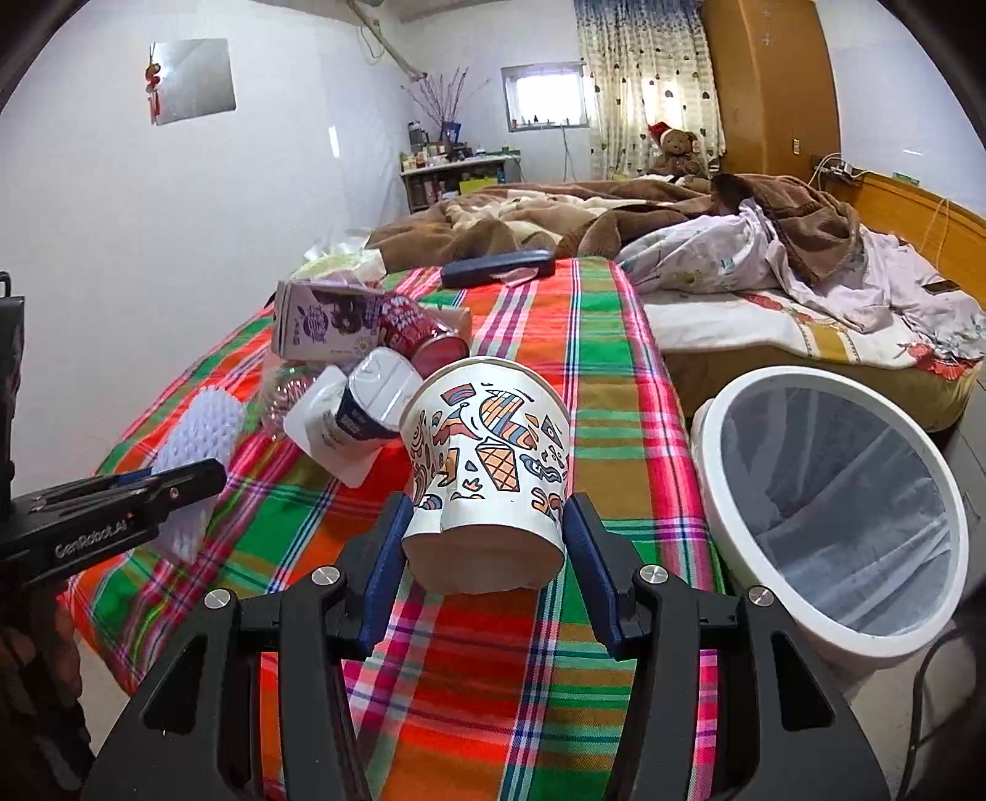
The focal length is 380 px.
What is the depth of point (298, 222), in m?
1.41
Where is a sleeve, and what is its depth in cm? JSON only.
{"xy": [191, 450], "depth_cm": 16.0}
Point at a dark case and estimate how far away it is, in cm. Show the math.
Location: (499, 268)
Endpoints: (440, 277), (554, 260)
Size in the image = √((554 - 440)² + (277 - 260)²) = 115 px
Real size ≈ 14.5 cm
Distance from the camera = focal length × real size / size in the image = 380 × 14.5 / 115 = 47.9 cm
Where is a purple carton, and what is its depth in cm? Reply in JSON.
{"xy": [320, 320], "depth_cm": 22.0}
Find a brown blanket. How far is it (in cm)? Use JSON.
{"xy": [554, 222], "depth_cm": 81.1}
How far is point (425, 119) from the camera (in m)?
2.11
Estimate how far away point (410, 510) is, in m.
0.11
